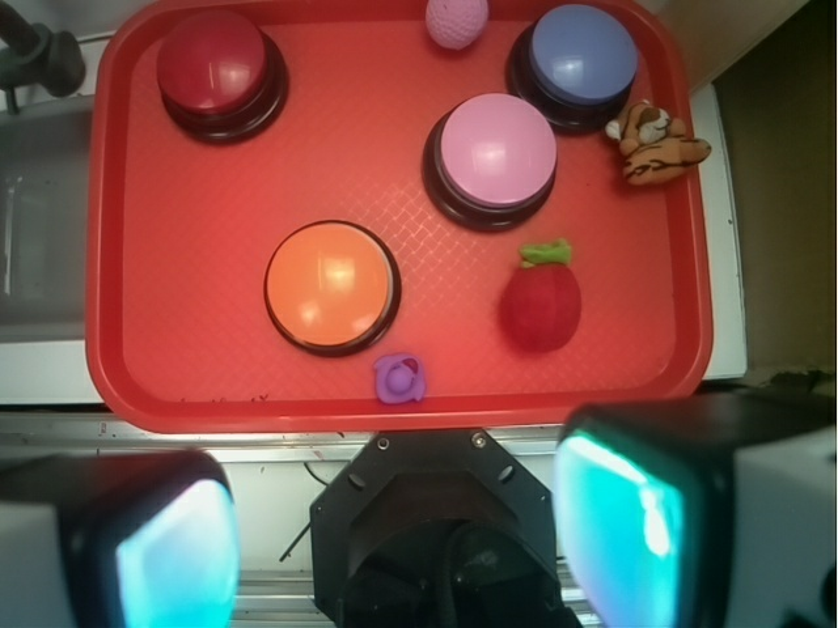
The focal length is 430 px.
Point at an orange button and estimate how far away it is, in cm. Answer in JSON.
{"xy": [331, 285], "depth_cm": 25.6}
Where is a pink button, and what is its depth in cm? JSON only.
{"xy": [495, 153], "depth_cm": 26.2}
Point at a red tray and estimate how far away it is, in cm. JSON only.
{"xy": [183, 339], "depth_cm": 28.8}
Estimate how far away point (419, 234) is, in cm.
29.2
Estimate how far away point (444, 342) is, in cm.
28.9
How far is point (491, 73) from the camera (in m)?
0.300
